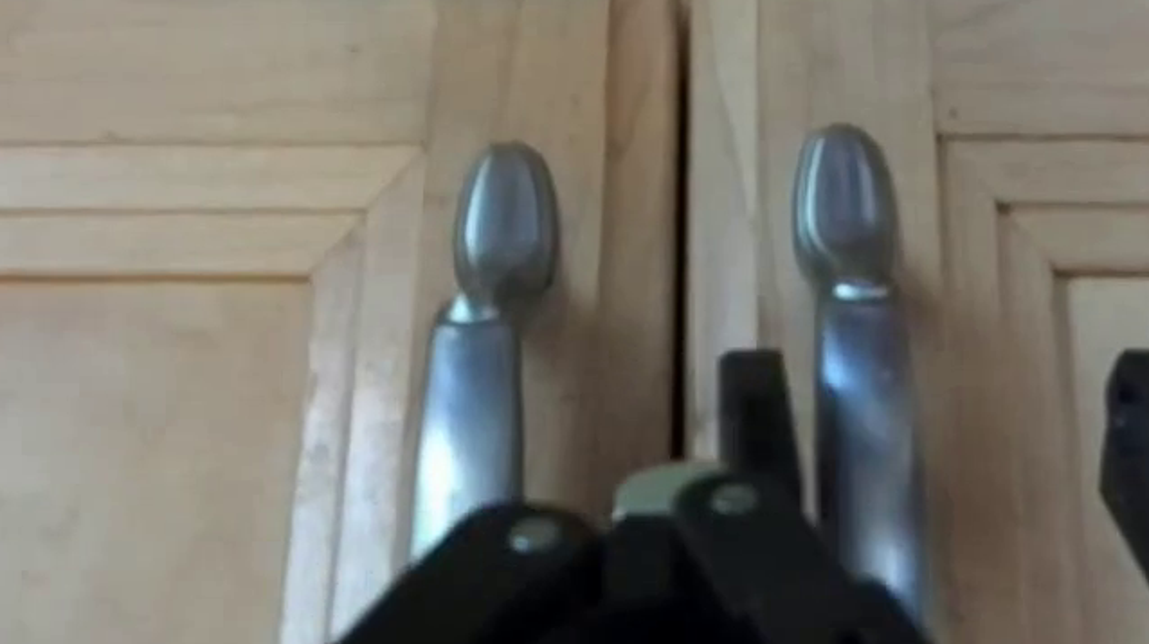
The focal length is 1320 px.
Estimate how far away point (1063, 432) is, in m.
0.20
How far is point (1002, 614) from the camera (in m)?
0.19
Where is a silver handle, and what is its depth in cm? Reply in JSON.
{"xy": [845, 196], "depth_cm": 20.0}
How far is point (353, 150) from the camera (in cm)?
21.3
